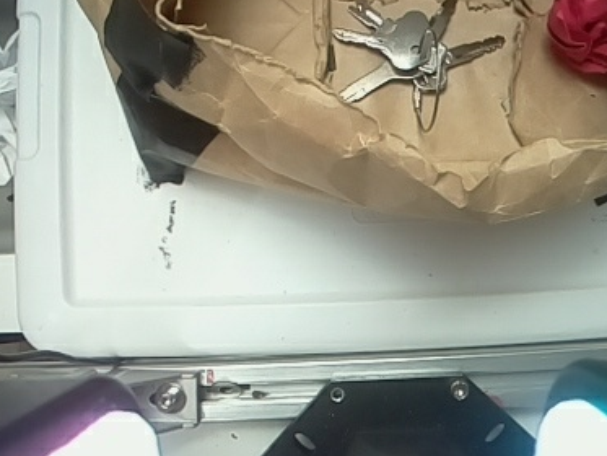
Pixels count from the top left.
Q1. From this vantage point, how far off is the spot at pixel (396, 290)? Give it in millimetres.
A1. 273

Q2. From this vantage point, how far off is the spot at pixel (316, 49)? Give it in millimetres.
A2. 278

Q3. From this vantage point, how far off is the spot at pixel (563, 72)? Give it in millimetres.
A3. 273

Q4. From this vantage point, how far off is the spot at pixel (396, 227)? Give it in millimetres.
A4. 275

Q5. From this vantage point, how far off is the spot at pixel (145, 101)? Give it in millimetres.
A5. 195

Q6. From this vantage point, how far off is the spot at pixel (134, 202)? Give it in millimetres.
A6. 287

